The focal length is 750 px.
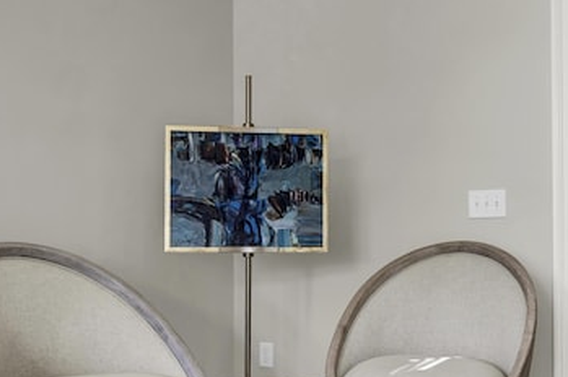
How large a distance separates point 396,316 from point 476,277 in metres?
0.33

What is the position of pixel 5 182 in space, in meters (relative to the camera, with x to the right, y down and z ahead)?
(-0.92, -0.01, 2.64)

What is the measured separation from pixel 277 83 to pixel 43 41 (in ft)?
3.70

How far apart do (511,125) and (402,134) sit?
48 cm

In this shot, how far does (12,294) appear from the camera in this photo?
233cm

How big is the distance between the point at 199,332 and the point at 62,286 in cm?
106

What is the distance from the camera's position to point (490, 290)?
8.67 ft

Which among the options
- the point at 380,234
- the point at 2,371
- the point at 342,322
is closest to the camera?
the point at 2,371

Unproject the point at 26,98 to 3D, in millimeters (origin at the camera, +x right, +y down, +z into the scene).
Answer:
(-875, -306, 2731)

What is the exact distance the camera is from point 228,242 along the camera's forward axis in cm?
292

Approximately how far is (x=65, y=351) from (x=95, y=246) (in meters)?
0.65

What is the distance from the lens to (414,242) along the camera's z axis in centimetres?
317

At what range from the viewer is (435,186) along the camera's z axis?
3.14m

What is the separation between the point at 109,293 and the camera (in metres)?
2.48

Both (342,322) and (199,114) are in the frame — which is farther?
(199,114)

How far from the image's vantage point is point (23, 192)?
2.70 meters

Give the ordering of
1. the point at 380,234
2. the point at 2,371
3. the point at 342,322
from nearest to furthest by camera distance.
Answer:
the point at 2,371 → the point at 342,322 → the point at 380,234

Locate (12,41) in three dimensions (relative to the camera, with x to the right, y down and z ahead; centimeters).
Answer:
(-91, -49, 270)

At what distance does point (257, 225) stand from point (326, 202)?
28 cm

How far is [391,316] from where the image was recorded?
107 inches

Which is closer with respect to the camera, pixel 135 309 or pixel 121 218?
pixel 135 309

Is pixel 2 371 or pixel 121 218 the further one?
pixel 121 218

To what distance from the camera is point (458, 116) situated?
312 cm
